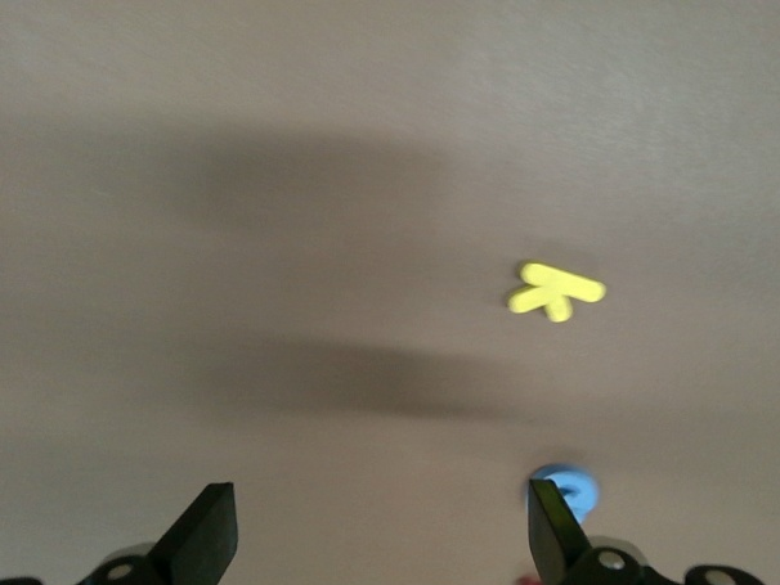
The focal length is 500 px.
Please estimate how far the yellow letter at pixel <555, 291> lies ahead of the gripper tips along its pointing axis. In inches, please. Leave out the unit.

1.8

Does the hand have to go higher or lower in its camera image to point at the yellow letter at pixel <555, 291>?

up

Which way is the yellow letter at pixel <555, 291> from the gripper, left or right?

right

